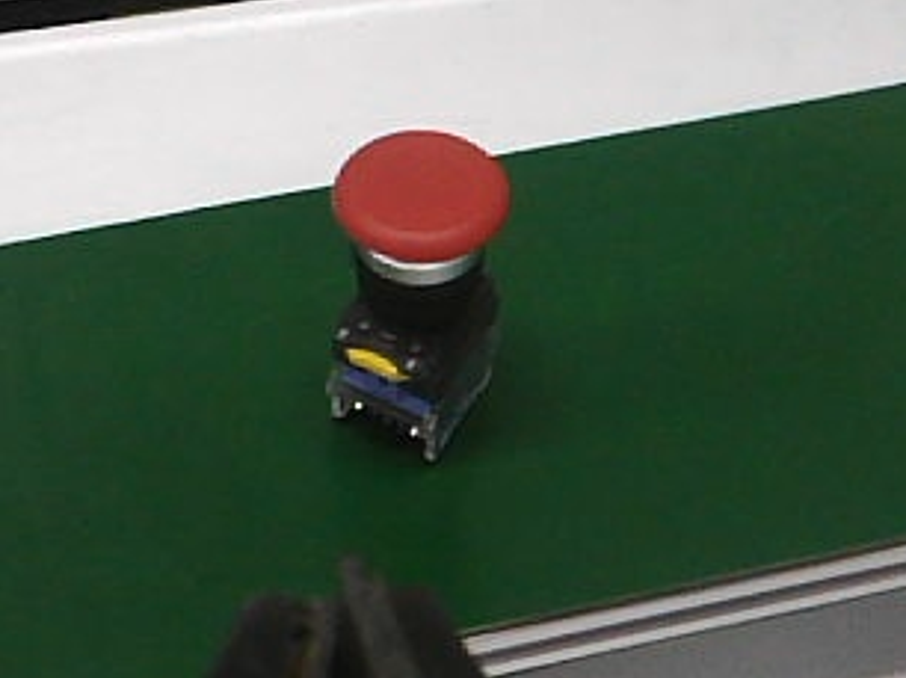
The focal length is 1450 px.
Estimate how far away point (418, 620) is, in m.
0.11
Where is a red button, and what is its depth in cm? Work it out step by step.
Position in the image: (421, 196)
Edges: (336, 196), (507, 196)
Size in the image = 507 - 336 = 171 px
Physical size ≈ 3.6 cm
Depth = focal length × physical size / size in the image = 1450 × 3.6 / 171 = 30.5 cm
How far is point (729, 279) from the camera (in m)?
0.40
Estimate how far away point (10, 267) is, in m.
0.40
